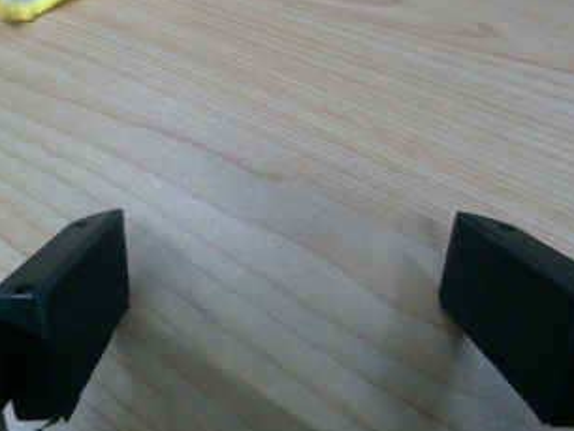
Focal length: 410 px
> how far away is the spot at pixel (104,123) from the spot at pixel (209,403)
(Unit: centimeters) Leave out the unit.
8.8
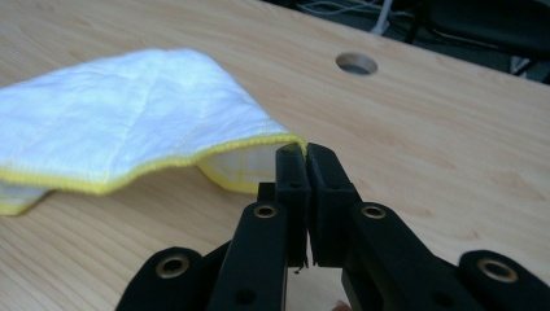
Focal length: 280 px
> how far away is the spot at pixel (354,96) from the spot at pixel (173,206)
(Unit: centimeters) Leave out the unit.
20.4
